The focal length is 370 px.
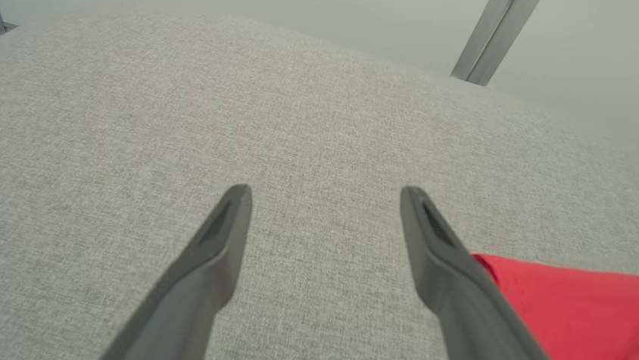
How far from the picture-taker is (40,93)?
0.804ft

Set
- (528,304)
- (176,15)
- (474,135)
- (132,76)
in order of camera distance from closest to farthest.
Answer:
(528,304), (132,76), (474,135), (176,15)

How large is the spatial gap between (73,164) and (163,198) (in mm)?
59

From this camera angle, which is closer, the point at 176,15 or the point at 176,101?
the point at 176,101

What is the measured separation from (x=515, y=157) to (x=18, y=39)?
1.401 feet

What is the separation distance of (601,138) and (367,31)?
0.428 meters

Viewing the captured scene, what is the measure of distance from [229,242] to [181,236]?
118 millimetres

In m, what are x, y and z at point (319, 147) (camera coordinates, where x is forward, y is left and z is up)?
(0.258, 0.000, 0.023)

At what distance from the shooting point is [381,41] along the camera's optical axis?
27.15 inches

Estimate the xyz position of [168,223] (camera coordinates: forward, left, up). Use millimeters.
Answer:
(194, 80, -23)

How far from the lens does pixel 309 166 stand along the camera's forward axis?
0.243 meters

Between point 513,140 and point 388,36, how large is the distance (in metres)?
0.425

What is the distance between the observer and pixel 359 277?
19.6cm

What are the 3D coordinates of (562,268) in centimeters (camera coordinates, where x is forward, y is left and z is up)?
(21.8, -14.4, -5.3)

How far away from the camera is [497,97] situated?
402mm

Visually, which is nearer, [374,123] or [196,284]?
[196,284]

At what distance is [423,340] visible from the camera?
181mm

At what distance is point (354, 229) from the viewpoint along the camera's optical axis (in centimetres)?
21.6

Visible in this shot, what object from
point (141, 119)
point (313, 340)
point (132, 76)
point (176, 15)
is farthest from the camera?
point (176, 15)

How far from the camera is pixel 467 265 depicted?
76 mm

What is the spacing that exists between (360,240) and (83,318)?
139 millimetres

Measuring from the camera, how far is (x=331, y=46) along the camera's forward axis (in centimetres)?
39.4

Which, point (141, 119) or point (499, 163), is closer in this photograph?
point (141, 119)
